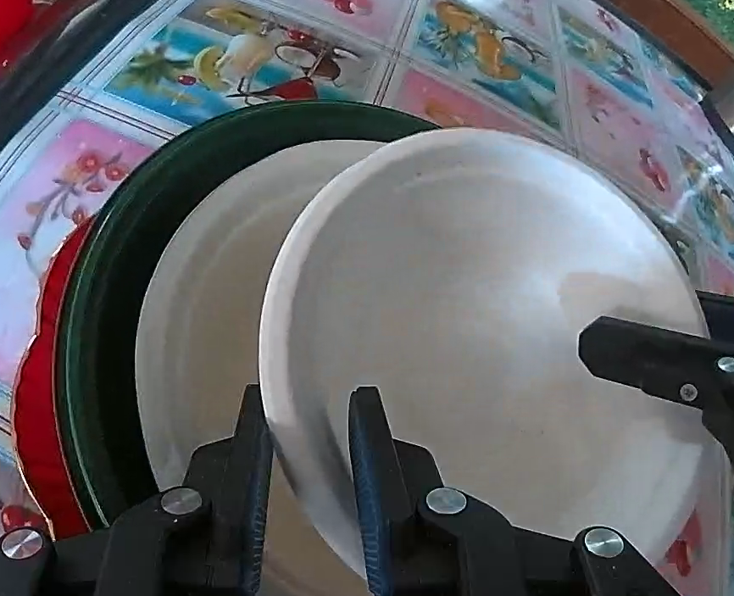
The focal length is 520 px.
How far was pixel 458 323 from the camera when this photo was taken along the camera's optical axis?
15.5 cm

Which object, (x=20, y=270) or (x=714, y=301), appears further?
(x=20, y=270)

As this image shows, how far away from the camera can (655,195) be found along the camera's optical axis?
0.378 meters

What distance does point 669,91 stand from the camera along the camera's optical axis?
1.747 feet

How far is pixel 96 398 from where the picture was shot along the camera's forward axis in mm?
95

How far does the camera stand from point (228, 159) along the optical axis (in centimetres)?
13.5

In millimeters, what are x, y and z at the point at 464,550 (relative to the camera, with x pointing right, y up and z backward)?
(15, -37, -69)

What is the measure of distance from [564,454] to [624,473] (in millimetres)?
20

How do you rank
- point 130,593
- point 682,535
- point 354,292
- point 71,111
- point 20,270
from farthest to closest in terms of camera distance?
point 682,535 → point 71,111 → point 20,270 → point 354,292 → point 130,593

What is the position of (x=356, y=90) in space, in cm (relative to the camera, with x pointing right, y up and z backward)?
(-0.4, 12.1, -29.0)

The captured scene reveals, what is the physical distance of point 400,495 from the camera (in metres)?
0.083

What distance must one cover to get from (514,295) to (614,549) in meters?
0.101

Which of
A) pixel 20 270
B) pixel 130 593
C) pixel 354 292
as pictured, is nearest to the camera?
pixel 130 593

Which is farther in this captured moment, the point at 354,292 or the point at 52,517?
the point at 354,292

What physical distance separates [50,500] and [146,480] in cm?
3.0

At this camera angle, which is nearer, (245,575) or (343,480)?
(245,575)

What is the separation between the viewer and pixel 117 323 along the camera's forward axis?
10.5 centimetres

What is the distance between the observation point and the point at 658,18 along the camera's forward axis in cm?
110.7

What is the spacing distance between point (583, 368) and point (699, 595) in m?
0.204

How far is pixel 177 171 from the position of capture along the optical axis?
124 millimetres

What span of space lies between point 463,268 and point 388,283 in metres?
0.026

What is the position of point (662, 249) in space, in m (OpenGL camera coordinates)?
(0.093, 0.014, -0.145)

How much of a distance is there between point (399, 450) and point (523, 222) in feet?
0.286
